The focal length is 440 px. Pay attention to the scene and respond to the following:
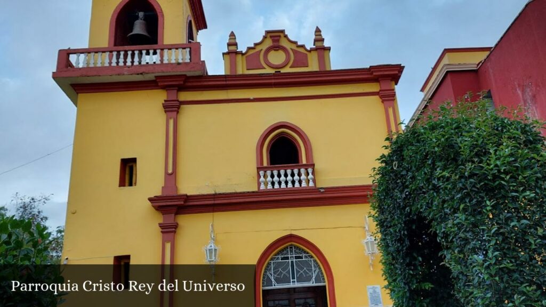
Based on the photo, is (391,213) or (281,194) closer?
(391,213)

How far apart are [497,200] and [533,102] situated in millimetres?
6264

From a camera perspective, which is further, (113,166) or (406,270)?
(113,166)

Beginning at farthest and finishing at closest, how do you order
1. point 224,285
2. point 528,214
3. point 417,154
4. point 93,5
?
1. point 93,5
2. point 224,285
3. point 417,154
4. point 528,214

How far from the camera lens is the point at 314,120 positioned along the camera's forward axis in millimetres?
10328

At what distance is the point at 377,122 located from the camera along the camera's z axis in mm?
10289

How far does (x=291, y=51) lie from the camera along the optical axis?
1130cm

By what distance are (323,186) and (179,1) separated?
20.4 ft

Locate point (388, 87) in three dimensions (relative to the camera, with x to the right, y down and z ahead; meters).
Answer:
(2.74, -1.56, 10.45)

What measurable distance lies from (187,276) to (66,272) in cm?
248

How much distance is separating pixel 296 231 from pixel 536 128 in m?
5.66

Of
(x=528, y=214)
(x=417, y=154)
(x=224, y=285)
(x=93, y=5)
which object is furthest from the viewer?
(x=93, y=5)

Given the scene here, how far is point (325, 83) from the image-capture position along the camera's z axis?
10.6 meters

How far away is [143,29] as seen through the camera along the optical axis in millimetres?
11242

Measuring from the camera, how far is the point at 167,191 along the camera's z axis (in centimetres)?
946

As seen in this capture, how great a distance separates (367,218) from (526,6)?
5472 millimetres

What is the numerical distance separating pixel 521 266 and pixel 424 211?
1184 millimetres

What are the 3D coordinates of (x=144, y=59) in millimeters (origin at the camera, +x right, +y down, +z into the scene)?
(-3054, -2241, 10492)

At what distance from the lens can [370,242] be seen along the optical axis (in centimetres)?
904

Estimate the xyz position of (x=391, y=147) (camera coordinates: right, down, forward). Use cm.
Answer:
(149, -7, 557)

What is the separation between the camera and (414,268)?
542cm

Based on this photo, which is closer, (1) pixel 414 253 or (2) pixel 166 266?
(1) pixel 414 253

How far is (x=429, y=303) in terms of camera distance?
5.45m
